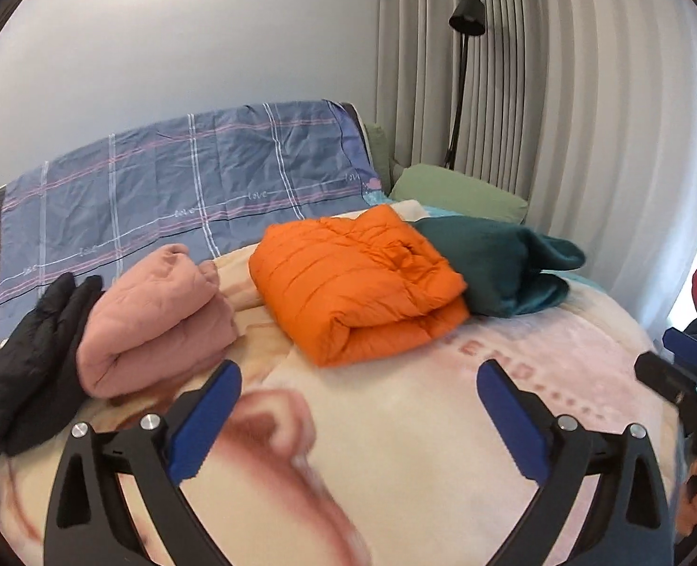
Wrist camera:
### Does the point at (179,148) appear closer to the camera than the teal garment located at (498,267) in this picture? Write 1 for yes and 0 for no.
0

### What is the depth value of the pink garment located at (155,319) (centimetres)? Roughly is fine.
26 cm

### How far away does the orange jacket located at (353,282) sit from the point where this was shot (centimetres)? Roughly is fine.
30 cm

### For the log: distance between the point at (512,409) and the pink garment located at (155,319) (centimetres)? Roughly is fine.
32 cm

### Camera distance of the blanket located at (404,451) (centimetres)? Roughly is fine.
21 cm

